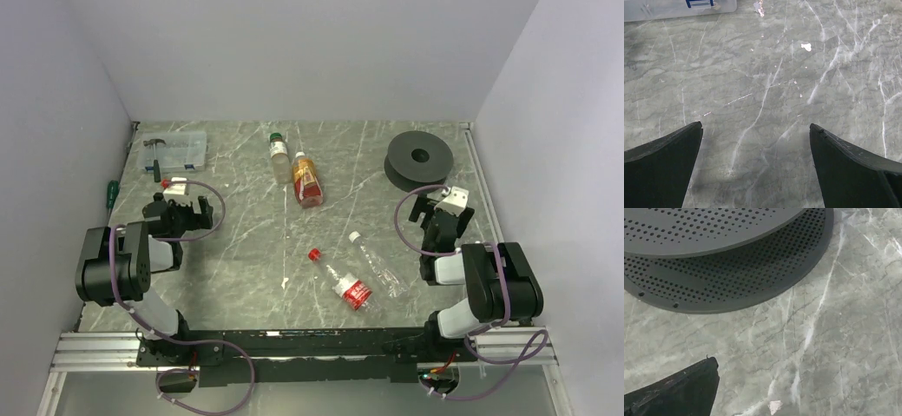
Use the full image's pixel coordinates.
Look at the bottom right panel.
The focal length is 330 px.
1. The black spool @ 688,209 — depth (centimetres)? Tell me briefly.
Relative to the camera, the black spool @ 688,209 sits at a depth of 21.6 cm.
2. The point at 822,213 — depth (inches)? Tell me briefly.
The estimated depth of the point at 822,213 from the camera is 11.2 in.
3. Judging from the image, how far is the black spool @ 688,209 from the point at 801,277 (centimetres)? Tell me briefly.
As the crow flies, the black spool @ 688,209 to the point at 801,277 is 9.3 cm.
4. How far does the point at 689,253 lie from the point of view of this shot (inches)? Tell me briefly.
From the lens, the point at 689,253 is about 7.7 in away.
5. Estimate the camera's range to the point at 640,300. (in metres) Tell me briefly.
The camera sees the point at 640,300 at a depth of 0.268 m.
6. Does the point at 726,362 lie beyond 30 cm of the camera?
no
